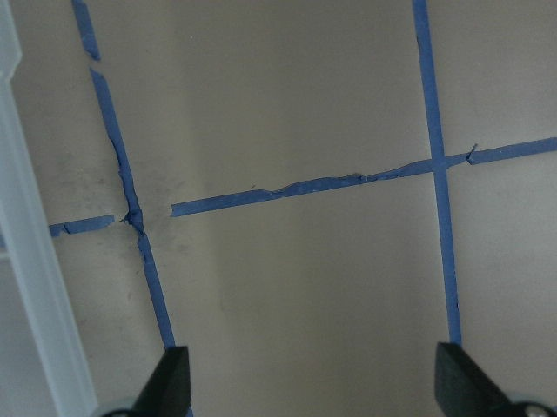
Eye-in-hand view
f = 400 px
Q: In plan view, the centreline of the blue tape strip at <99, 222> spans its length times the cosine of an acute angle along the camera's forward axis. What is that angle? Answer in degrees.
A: roughly 77 deg
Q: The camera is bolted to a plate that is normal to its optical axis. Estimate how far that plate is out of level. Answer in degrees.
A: roughly 12 deg
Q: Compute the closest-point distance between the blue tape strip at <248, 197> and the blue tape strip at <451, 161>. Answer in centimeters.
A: roughly 1.1 centimeters
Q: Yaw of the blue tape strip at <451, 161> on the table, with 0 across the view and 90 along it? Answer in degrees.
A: roughly 18 deg
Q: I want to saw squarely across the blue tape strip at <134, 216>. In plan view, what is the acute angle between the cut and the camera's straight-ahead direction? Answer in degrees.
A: roughly 80 deg
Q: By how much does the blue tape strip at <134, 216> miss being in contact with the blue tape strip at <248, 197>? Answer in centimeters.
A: roughly 2.3 centimeters
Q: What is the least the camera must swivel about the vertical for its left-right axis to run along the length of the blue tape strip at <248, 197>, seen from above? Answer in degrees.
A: roughly 10 deg
